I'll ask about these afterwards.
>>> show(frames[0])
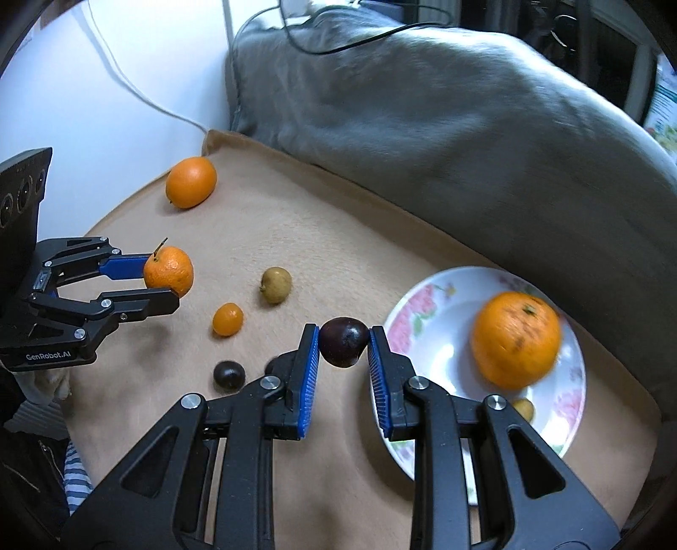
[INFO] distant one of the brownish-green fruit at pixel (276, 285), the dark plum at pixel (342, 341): the brownish-green fruit
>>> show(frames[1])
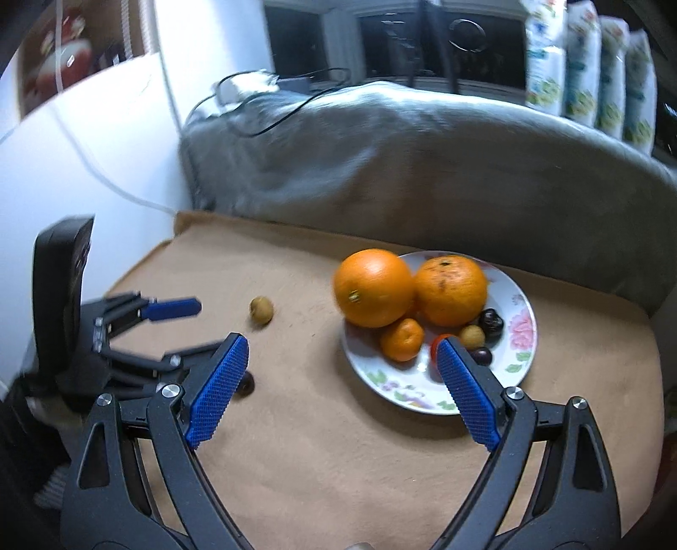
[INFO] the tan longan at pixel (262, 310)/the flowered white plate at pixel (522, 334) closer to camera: the flowered white plate
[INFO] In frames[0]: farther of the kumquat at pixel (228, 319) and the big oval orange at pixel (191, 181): the big oval orange
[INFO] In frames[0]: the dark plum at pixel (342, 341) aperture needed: 22 millimetres
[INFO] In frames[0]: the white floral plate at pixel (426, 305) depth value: 183 millimetres
